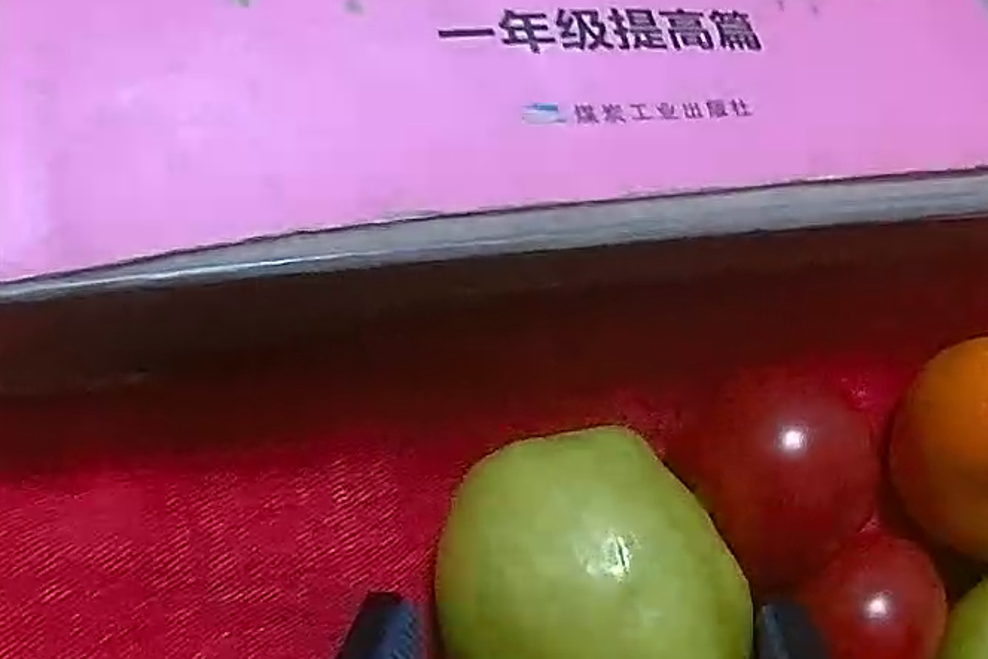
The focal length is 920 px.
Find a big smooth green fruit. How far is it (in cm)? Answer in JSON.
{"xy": [594, 613], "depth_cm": 10.4}
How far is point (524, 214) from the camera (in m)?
0.139
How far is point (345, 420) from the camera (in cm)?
12.3
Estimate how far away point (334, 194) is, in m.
0.129
